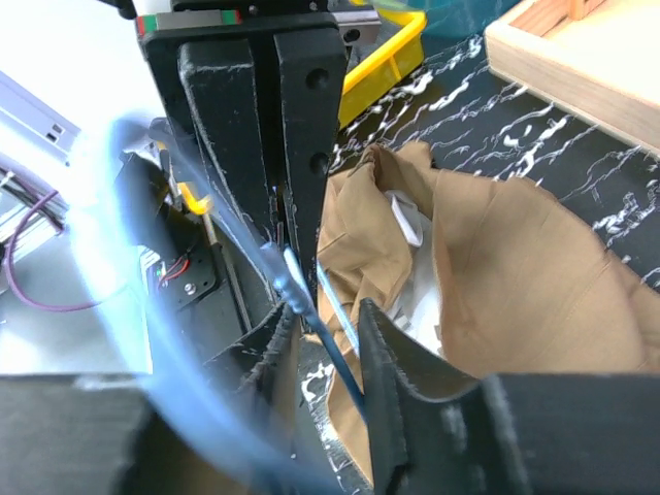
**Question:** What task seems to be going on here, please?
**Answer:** Possibly handling the crumpled brown material

**Question:** Which is at a greater distance from the camera, the spot at x=34, y=365 or the point @ x=515, y=289?
**Answer:** The spot at x=34, y=365

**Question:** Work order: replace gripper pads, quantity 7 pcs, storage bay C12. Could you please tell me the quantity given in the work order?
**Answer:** 7 pcs

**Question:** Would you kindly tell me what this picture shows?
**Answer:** A close-up view from a gripper shows black robotic parts and a blurry blue strip in front of crumpled brown material on a black marbled surface, with a yellow container and a wooden tray or frame behind.

**Question:** Let me check the distance from the point @ x=515, y=289 to the spot at x=22, y=41. (in inches)
**Answer:** 28.6 inches

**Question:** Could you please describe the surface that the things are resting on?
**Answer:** They are on a black surface with white, marble-like veins.

**Question:** So how far away from us is the spot at x=2, y=367 in this picture? (in inches)
**Answer:** 23.4 inches

